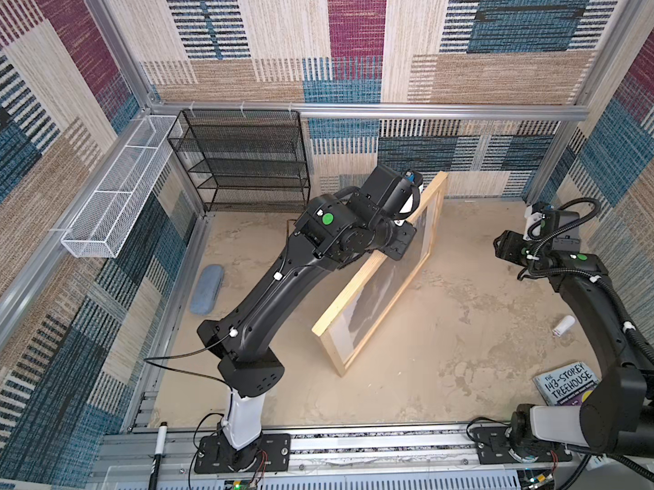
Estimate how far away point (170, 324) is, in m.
1.01
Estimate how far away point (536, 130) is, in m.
1.07
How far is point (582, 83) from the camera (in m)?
0.94
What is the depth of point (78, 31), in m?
0.72
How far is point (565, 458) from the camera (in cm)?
73.5
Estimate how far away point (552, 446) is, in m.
0.69
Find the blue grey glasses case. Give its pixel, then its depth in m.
(207, 287), 0.983 m
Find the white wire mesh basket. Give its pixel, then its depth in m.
(101, 225), 0.720 m
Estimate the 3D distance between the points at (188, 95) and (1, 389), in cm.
75.5
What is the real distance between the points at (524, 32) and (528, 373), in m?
0.84
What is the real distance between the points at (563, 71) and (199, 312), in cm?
118.0
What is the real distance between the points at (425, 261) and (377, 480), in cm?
54.3
